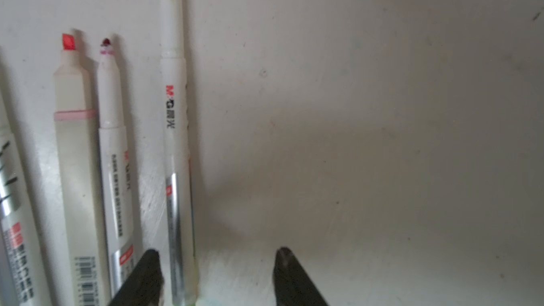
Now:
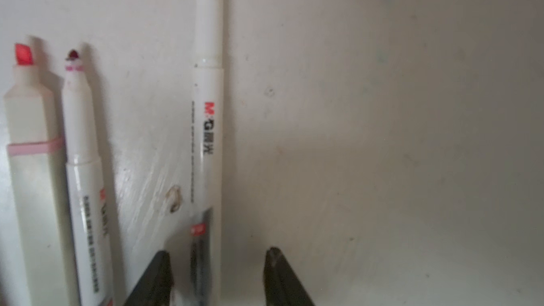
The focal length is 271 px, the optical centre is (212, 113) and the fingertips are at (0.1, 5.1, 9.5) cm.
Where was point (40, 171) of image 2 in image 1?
[79, 134]
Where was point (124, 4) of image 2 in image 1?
[144, 3]
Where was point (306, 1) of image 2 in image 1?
out of view
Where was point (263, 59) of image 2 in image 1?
[257, 46]
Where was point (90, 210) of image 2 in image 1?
[116, 167]
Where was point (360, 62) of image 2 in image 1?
[339, 48]
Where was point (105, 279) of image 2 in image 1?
[127, 226]
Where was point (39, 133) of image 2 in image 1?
[79, 103]
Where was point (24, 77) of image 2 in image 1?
[69, 59]
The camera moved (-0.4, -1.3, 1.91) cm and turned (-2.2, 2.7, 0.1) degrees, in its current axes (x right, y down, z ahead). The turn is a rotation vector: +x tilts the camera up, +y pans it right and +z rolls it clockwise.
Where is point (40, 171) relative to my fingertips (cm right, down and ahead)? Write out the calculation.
Same point in image 1: (79, 134)
Lens distortion: small
Corrected for the turn = (79, 134) rotated by (2.2, -2.7, -0.1) degrees = (63, 124)
Disparity in y = 124 − 171 = -47 px
Pixels from centre = 124 − 113 = 11 px
Depth = (focal length × move down − pixels from centre × move ahead) / disparity = (271 × (-1.3) − 11 × 1.91) / (-47) = (-352.3 − 21.01) / (-47) = -373.31 / (-47) = 7.9 cm
Right of the camera = (x − centre x) × depth / focal length = (40 − 212) × 7.9 / 271 = -5.0 cm
Down from the camera = (y − centre y) × depth / focal length = (171 − 113) × 7.9 / 271 = 1.7 cm
From the fingertips = (right, down, depth) − fingertips = (-5.0, 1.7, 7.9) − (0.1, 5.1, 9.5) = (-5.1, -3.4, -1.6) cm
Between the fingers? no
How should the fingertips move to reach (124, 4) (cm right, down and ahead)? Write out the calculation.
Same point in image 1: (144, 3)
Lens distortion: small, but non-square pixels can throw off triangulation
Depth by eye ≈ 8.4 cm
Right of the camera ≈ -2.8 cm
Down from the camera ≈ -3.1 cm
From the fingertips = (right, down, depth) − fingertips = (-2.8, -3.1, 8.4) − (0.1, 5.1, 9.5) = (-2.9, -8.2, -1.1) cm
Between the fingers? no
